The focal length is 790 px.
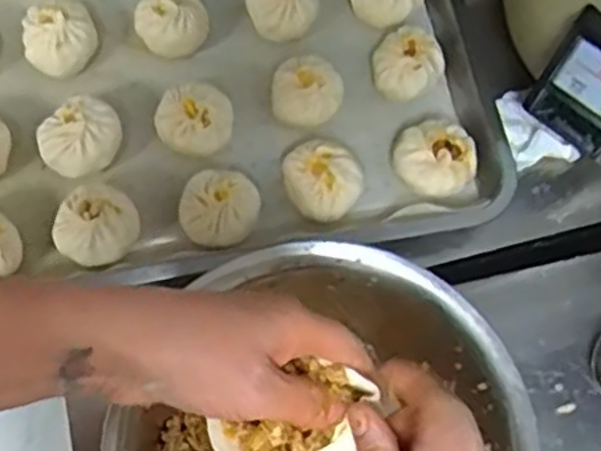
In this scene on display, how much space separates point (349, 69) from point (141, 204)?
217 mm

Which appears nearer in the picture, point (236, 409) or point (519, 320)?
point (236, 409)

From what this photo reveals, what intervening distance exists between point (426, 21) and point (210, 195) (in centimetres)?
24.2

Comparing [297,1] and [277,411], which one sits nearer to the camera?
[277,411]

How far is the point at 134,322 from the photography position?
1.099 feet

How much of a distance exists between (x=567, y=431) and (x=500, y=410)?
0.348ft

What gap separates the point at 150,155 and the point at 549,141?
1.094ft

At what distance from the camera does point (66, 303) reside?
0.330 metres

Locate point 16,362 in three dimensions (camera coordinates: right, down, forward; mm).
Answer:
(-118, 57, 325)

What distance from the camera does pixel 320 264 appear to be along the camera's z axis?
1.794 feet

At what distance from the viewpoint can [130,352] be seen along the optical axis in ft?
1.092

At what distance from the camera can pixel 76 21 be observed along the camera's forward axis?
649 mm

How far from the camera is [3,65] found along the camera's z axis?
685 mm

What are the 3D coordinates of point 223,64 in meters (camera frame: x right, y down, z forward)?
(-0.067, -0.140, 0.684)

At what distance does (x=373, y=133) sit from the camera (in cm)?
66.5

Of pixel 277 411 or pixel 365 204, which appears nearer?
pixel 277 411

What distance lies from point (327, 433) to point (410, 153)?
287mm

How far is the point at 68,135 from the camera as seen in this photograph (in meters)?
0.611

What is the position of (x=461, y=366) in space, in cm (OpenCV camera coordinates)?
(11.2, 9.9, 55.4)

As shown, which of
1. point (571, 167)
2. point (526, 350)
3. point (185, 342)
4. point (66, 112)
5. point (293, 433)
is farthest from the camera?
point (526, 350)

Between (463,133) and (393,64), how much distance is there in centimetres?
8.4

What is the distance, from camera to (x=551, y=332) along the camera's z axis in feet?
2.460

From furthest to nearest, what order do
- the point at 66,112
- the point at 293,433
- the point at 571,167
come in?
the point at 571,167 > the point at 66,112 > the point at 293,433
